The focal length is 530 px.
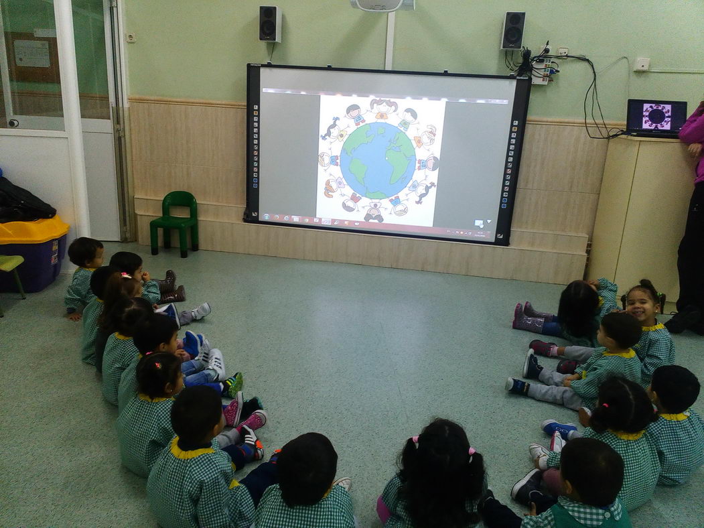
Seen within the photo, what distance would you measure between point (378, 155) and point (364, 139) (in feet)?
0.59

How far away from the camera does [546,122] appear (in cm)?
445

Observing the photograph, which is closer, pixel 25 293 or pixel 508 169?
pixel 25 293

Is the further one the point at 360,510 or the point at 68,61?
the point at 68,61

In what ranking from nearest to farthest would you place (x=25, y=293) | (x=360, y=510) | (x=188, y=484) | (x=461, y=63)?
1. (x=188, y=484)
2. (x=360, y=510)
3. (x=25, y=293)
4. (x=461, y=63)

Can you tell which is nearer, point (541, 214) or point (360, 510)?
point (360, 510)

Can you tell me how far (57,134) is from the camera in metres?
3.91

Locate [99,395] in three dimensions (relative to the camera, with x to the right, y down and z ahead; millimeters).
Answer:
(-1217, 634, 2553)

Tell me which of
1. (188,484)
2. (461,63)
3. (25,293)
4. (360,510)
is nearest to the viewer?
(188,484)

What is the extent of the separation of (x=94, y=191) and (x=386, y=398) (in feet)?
12.6

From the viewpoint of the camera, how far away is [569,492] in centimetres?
157

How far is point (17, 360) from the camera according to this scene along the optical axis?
2854 mm

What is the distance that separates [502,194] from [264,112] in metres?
2.22

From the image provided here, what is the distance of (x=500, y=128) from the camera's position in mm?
4465

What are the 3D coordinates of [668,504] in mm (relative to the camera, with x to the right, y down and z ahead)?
(1215, 923, 2035)

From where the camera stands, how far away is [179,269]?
452 cm

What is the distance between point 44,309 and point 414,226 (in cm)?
297

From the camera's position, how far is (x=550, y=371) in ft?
9.41

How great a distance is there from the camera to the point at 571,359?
10.4 feet

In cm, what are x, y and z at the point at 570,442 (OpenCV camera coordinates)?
(64, 53, 156)

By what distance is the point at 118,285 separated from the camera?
8.32ft

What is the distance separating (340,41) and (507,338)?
289 centimetres

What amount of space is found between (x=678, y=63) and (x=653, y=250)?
156cm
